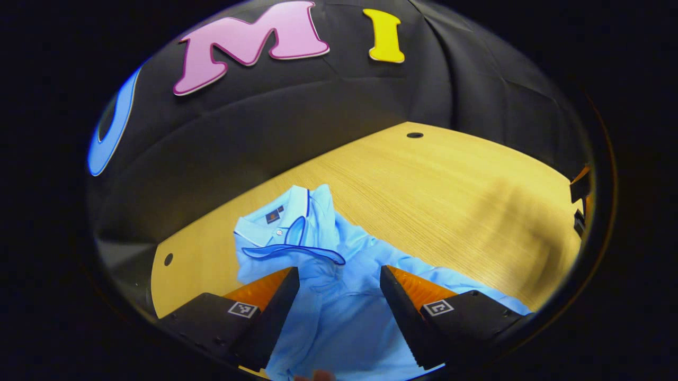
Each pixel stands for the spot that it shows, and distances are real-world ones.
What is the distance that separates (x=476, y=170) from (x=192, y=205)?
651mm

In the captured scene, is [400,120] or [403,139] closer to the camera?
[403,139]

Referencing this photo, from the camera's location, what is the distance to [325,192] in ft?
1.011

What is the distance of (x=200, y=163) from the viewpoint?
279 millimetres

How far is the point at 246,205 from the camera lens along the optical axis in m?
0.362

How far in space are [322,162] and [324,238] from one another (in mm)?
238

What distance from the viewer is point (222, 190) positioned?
356 millimetres

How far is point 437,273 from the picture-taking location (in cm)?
14.0

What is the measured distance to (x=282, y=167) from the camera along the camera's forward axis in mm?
421

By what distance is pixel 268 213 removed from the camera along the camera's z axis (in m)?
0.322

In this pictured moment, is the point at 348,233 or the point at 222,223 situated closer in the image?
the point at 348,233

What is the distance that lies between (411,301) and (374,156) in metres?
0.342

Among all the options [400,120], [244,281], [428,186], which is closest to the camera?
[244,281]

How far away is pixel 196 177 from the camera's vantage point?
0.289 m

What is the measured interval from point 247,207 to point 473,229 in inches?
16.80

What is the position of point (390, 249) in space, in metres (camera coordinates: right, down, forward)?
(0.065, 0.078, 0.192)

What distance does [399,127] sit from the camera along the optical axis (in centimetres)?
49.8

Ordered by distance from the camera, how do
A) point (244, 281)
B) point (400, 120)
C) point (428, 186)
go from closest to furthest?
1. point (244, 281)
2. point (428, 186)
3. point (400, 120)

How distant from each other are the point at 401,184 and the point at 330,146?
0.248 m

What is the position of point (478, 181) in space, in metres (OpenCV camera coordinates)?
(0.246, -0.025, 0.221)

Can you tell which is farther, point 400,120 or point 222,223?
point 400,120

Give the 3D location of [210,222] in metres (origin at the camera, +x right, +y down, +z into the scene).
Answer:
(-0.321, 0.082, 0.335)

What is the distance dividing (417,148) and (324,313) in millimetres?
404
